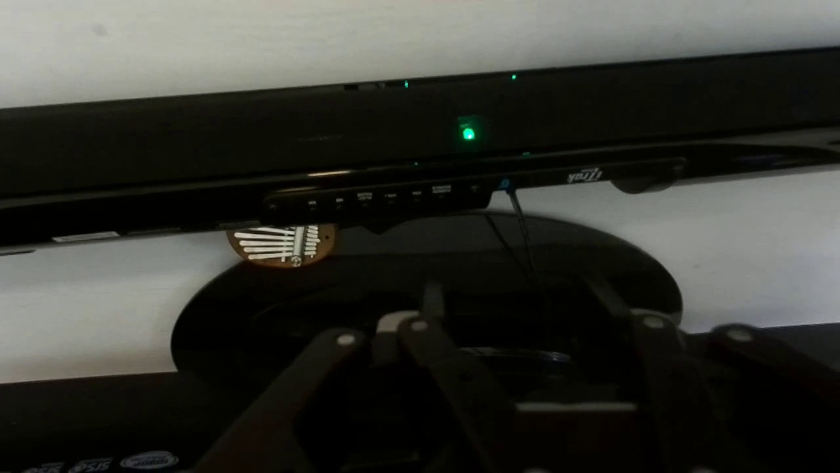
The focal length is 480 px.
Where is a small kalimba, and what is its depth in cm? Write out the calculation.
Pixel: (282, 246)
Opposite edges: (234, 249), (334, 244)
Size in pixels = √((334 − 234)² + (249 − 244)²) = 100 px
Real size ≈ 6.4 cm
Distance = focal length × real size / size in pixels = 480 × 6.4 / 100 = 30.7 cm
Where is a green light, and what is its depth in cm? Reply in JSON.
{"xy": [468, 133], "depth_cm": 24.7}
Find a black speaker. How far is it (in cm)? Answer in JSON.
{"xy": [262, 138], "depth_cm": 24.3}
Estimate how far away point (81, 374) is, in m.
0.372
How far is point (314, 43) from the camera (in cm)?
27.8
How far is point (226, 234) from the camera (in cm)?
32.8
